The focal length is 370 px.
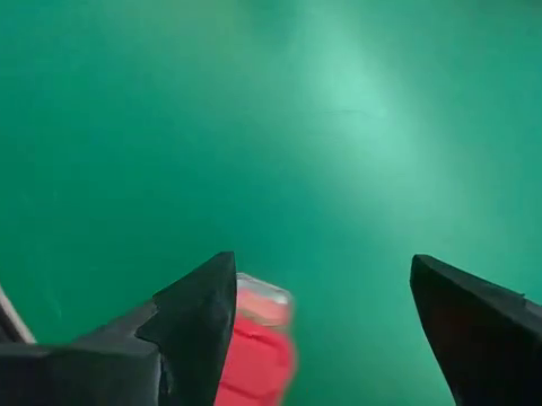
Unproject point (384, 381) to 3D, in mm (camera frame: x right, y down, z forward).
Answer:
(69, 108, 218)

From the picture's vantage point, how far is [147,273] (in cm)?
22.9

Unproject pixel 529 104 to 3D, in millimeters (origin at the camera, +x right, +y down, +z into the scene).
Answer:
(154, -59, 210)

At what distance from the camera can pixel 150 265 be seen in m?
0.229

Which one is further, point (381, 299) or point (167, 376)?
point (381, 299)

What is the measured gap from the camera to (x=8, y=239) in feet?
0.769

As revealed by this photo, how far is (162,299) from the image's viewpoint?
0.076 metres

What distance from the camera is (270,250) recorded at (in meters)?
0.222

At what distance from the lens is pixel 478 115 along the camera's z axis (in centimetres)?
21.2

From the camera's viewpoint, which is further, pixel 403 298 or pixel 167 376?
pixel 403 298

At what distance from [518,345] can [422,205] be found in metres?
0.162

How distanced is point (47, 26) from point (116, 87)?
0.057m

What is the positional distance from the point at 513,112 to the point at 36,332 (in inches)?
12.55

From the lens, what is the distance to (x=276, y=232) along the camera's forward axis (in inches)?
8.73

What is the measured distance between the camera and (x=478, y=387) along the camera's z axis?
7.3cm

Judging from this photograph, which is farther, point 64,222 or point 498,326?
point 64,222

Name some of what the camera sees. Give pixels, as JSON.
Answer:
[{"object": "pink packet", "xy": [255, 350]}]

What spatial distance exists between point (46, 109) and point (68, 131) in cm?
1.9
